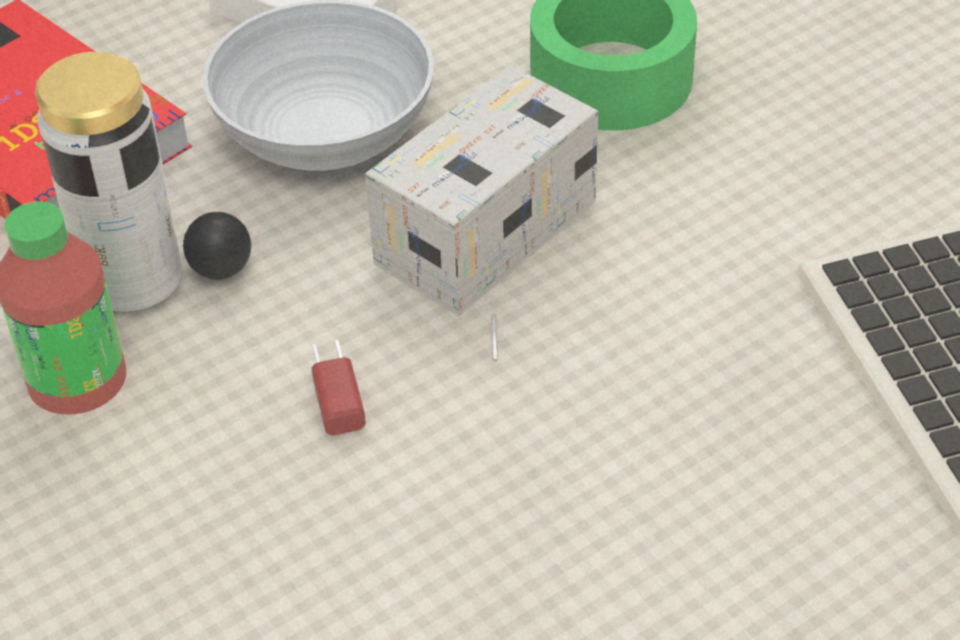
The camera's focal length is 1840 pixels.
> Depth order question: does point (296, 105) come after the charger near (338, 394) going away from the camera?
yes
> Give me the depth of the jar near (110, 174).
38.7 inches
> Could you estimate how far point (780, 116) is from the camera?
46.1 inches
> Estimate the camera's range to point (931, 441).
37.9 inches
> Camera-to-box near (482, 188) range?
40.2 inches
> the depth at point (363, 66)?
46.9 inches
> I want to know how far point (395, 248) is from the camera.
41.6 inches
